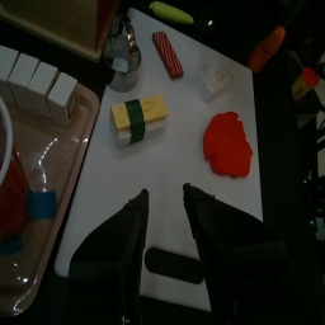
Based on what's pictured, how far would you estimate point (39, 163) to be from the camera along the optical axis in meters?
0.231

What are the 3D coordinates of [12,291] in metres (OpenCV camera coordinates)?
(-0.140, 0.089, 0.183)

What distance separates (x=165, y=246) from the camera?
24.4cm

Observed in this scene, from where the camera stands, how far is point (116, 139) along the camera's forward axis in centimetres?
25.4

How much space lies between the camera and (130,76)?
278 mm

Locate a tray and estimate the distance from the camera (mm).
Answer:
(69,152), 245 mm

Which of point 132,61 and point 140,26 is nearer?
point 132,61

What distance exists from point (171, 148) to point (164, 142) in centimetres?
1.1

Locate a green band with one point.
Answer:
(140, 118)

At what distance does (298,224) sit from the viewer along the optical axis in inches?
12.66

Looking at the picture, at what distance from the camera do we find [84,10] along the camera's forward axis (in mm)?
257

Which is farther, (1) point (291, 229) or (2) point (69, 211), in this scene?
(1) point (291, 229)

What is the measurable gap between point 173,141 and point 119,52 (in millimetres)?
133

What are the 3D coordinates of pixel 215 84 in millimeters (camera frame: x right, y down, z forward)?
(87, -99, 329)

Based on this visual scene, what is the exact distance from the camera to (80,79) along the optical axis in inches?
11.21

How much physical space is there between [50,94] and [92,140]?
0.061 metres

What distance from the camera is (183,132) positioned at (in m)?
0.304

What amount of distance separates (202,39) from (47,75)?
11.20 inches

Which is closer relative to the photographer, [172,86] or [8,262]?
[8,262]
